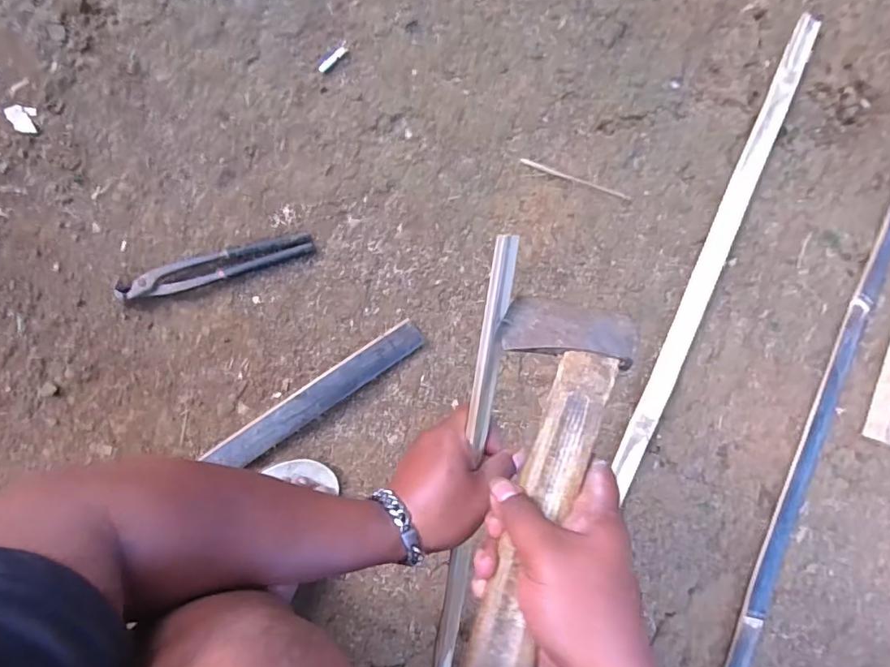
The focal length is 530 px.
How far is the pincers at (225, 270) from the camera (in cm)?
58.7
